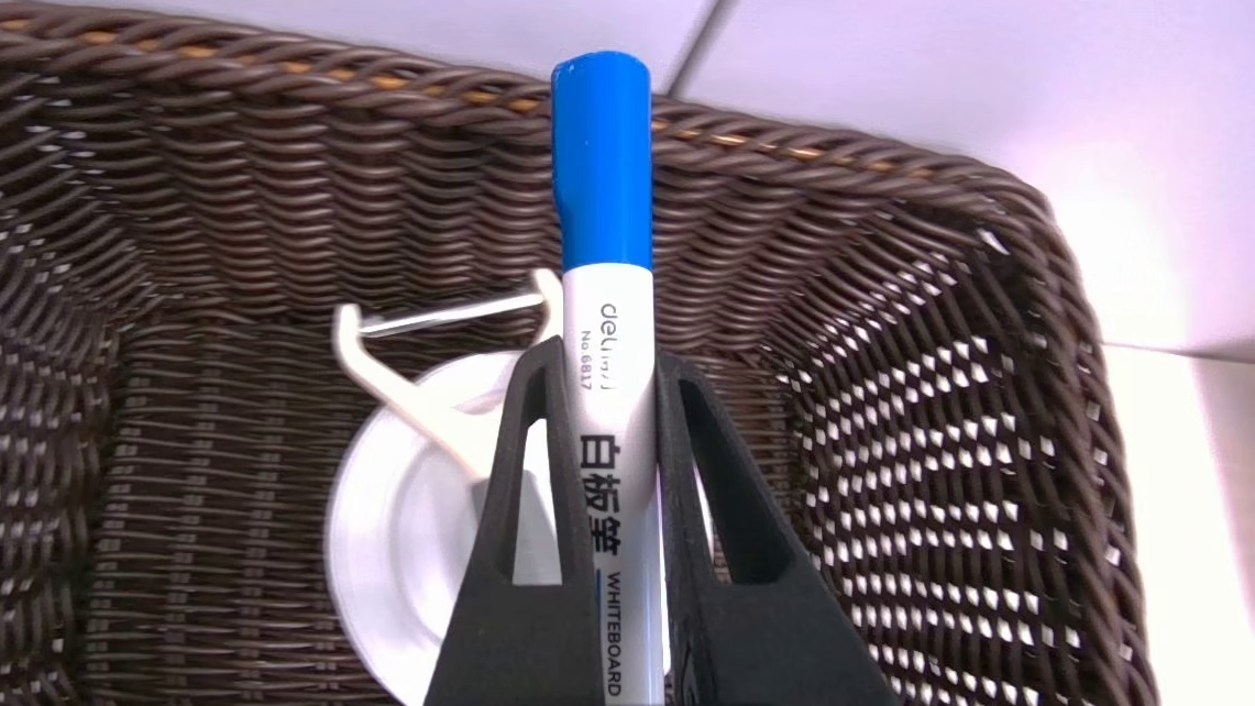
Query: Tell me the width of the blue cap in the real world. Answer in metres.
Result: 0.021
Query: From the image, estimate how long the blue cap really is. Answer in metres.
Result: 0.045
